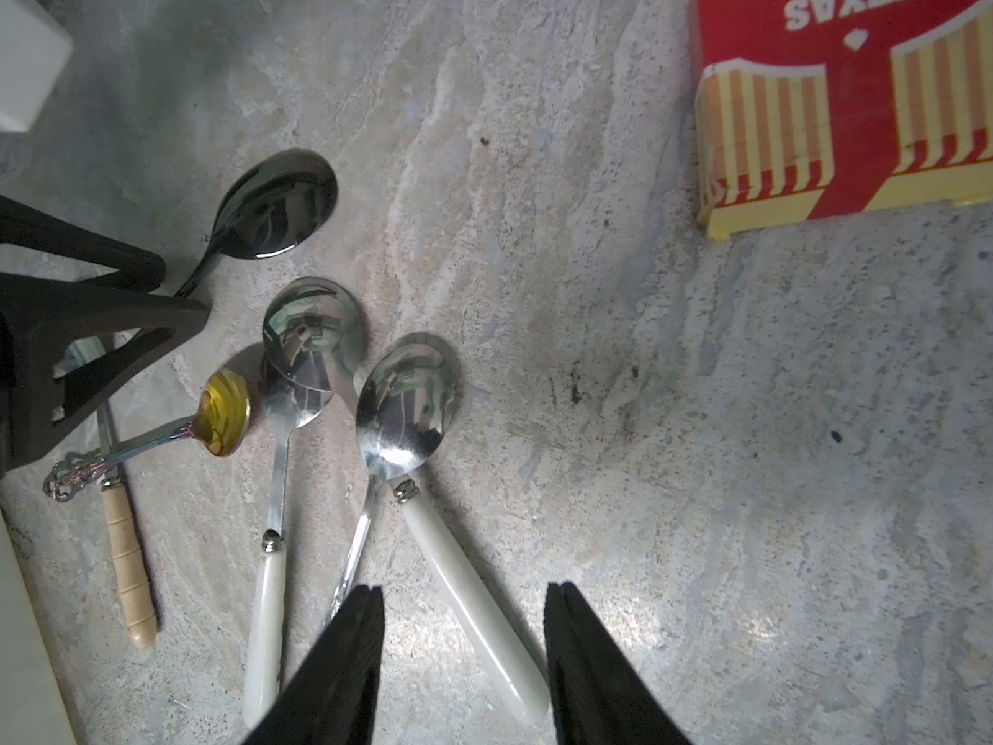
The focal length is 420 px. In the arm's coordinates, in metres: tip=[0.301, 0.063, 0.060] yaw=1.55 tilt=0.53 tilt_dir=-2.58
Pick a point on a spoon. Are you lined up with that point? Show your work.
Spoon: pixel (219, 423)
Where the gripper would land: (505, 515)
Offset right in the picture ~ -0.122 m
Offset up in the picture ~ 0.025 m
Picture right, in the arm's axes = (cos(yaw), sin(yaw)) = (cos(1.55), sin(1.55)) = (0.021, 1.000)
Picture up, in the arm's axes = (-sin(yaw), cos(yaw)) = (-1.000, 0.021)
Move = offset right * picture right + offset up * picture up = -0.122 * (0.021, 1.000) + 0.025 * (-1.000, 0.021) = (-0.028, -0.121) m
Goal = tip + move = (0.301, 0.063) + (-0.028, -0.121) = (0.273, -0.058) m
Distance to move = sqrt((-0.028)**2 + (-0.121)**2) = 0.124 m
Lined up (within 0.02 m)? 0.124 >= 0.02, so no
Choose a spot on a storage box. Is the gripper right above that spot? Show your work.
Storage box: pixel (864, 104)
Where the gripper would land: (505, 515)
Offset right in the picture ~ 0.089 m
Offset up in the picture ~ 0.109 m
Picture right, in the arm's axes = (cos(yaw), sin(yaw)) = (cos(1.55), sin(1.55)) = (0.021, 1.000)
Picture up, in the arm's axes = (-sin(yaw), cos(yaw)) = (-1.000, 0.021)
Move = offset right * picture right + offset up * picture up = 0.089 * (0.021, 1.000) + 0.109 * (-1.000, 0.021) = (-0.107, 0.091) m
Goal = tip + move = (0.301, 0.063) + (-0.107, 0.091) = (0.194, 0.154) m
Distance to move = sqrt((-0.107)**2 + 0.091**2) = 0.140 m
Lined up (within 0.02 m)? 0.140 >= 0.02, so no
